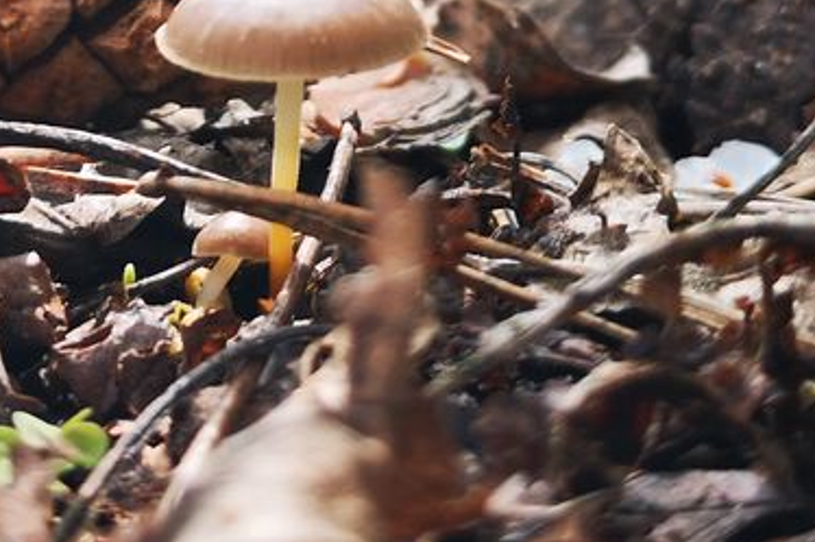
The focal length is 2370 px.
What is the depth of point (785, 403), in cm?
20.3
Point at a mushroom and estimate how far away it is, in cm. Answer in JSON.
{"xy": [288, 44], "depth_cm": 21.1}
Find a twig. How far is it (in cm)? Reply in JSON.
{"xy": [624, 275], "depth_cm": 19.8}
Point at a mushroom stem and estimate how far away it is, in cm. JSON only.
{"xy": [284, 173], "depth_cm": 22.5}
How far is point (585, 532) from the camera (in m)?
0.187
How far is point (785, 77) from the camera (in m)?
0.264
